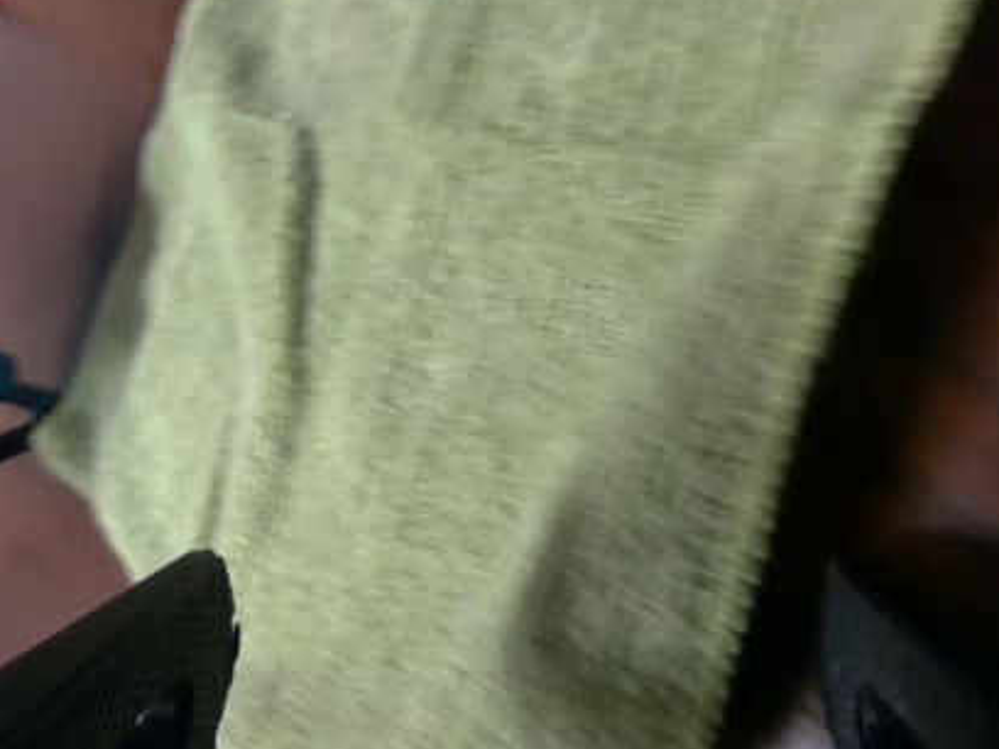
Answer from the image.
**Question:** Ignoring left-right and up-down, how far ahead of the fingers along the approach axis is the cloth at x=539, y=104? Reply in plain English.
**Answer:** The gripper's remaining advance to be level with the cloth at x=539, y=104 is 3.4 inches.

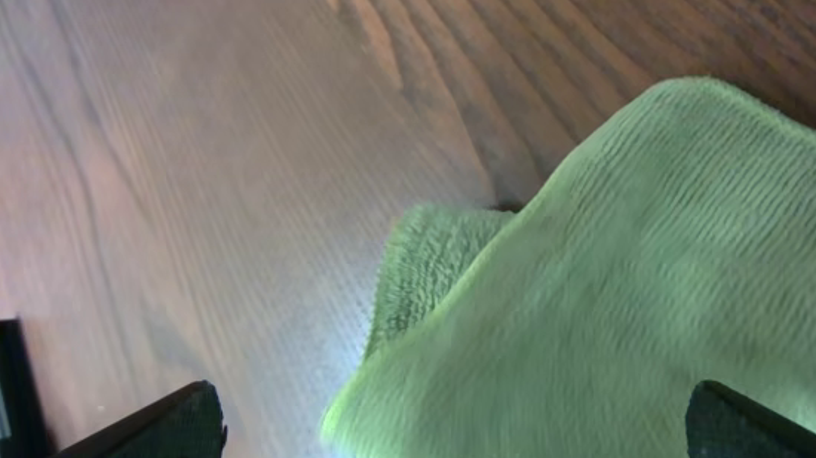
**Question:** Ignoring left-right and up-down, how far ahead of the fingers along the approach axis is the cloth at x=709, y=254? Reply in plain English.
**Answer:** The gripper's remaining advance to be level with the cloth at x=709, y=254 is 1.9 inches.

